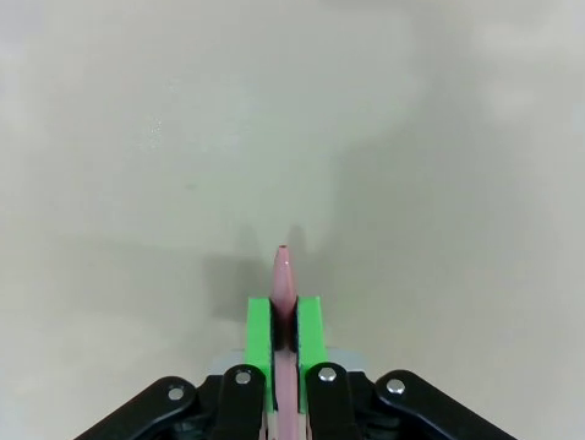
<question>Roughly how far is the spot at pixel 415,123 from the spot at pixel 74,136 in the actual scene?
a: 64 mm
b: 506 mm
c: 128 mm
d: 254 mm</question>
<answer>c</answer>
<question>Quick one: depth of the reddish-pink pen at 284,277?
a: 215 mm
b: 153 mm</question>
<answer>b</answer>
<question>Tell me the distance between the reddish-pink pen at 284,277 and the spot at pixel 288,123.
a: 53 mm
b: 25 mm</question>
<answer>a</answer>
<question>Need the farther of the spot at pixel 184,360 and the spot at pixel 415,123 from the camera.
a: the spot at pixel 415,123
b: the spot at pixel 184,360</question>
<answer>b</answer>
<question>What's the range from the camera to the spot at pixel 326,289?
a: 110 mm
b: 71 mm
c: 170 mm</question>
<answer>c</answer>
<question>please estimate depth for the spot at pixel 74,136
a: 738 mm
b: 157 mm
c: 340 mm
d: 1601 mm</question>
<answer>b</answer>
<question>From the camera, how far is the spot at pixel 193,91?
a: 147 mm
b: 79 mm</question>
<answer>a</answer>
